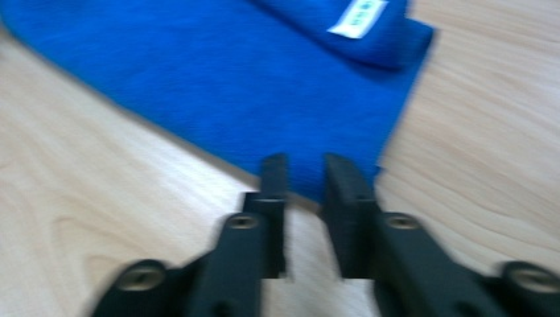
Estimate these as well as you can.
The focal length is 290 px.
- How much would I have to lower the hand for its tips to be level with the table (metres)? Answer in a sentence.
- The tool tip's height over the table is 0.030 m.
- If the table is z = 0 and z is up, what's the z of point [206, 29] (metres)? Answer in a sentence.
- Measured up from the table, point [206, 29] is at 0.000 m.
